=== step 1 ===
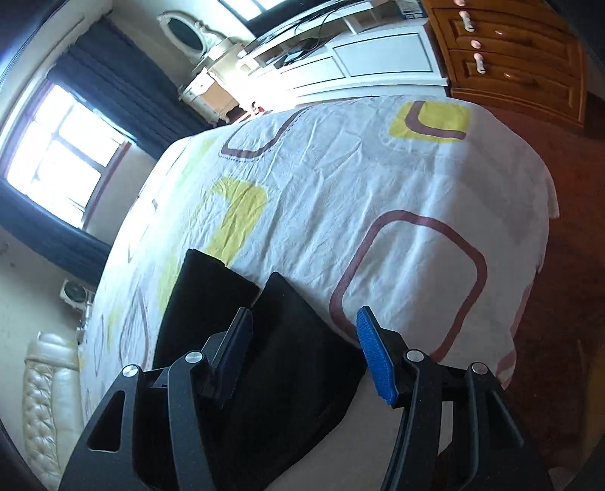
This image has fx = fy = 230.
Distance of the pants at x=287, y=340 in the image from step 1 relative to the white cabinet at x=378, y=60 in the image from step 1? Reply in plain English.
The distance separating the white cabinet at x=378, y=60 in the image from step 1 and the pants at x=287, y=340 in the image from step 1 is roughly 1296 mm.

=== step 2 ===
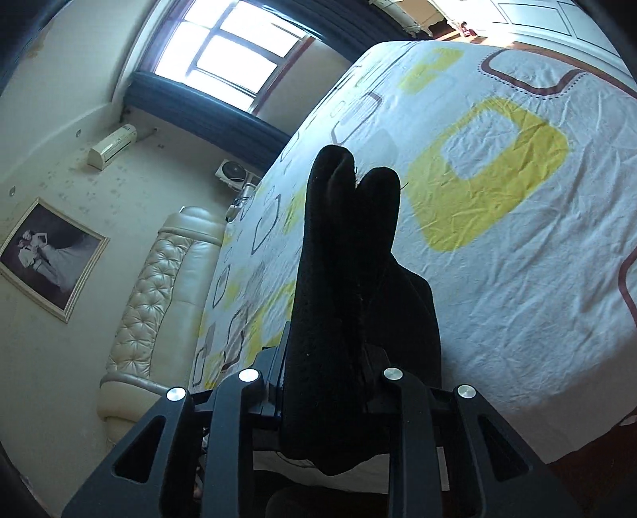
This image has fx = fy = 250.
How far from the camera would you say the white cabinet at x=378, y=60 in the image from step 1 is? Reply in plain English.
The camera sees the white cabinet at x=378, y=60 in the image from step 1 at a depth of 834 mm.

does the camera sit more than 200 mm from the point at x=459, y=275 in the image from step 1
no

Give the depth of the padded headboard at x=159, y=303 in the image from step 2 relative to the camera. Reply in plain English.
The padded headboard at x=159, y=303 in the image from step 2 appears at a camera distance of 1333 mm.

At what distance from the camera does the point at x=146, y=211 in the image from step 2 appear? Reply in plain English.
Measured from the camera, the point at x=146, y=211 in the image from step 2 is 1860 mm away.

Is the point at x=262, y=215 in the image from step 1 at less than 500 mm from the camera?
yes

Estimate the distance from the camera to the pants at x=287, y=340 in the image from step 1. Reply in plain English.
Measured from the camera, the pants at x=287, y=340 in the image from step 1 is 178 mm away.

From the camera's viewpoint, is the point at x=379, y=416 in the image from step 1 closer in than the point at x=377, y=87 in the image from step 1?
yes

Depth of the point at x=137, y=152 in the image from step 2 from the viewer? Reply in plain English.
The point at x=137, y=152 in the image from step 2 appears at a camera distance of 2088 mm.

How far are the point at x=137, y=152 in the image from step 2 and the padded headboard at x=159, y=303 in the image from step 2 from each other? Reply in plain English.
Between the point at x=137, y=152 in the image from step 2 and the padded headboard at x=159, y=303 in the image from step 2, the distance is 2164 mm.

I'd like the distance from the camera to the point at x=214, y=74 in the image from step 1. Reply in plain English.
The point at x=214, y=74 in the image from step 1 appears at a camera distance of 1417 mm.

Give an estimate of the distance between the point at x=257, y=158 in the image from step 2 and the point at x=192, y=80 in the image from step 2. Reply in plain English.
The distance from the point at x=257, y=158 in the image from step 2 to the point at x=192, y=80 in the image from step 2 is 1512 mm.

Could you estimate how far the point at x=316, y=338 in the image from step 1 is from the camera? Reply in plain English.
The camera is separated from the point at x=316, y=338 in the image from step 1 by 165 mm.

